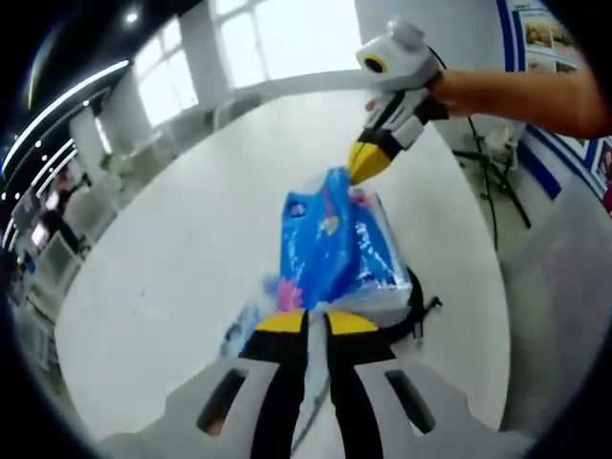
If you measured straight from the spot at (159, 205) to the white bench located at (172, 249) with a ruler, what would you get in mm? A rough figure will do.
279
Say whether the white bench located at (172, 249) is located less than 700 millimetres from the camera that shot this.
yep
What distance is the spot at (225, 341) from the camera at in mm? A rough figure will do.
203
How far back from the lens is the spot at (159, 205) in mm? A rough figure will do.
510
If I drew a straight line from the spot at (185, 73) to the spot at (225, 341), how long would it be in mm? A rough figure will do.
3545
How far is the spot at (386, 270) from me, looking through this camera in mm? A rough figure will do.
142
Is the spot at (370, 146) or is the spot at (185, 73) the farther one from the camera?
spot at (185, 73)
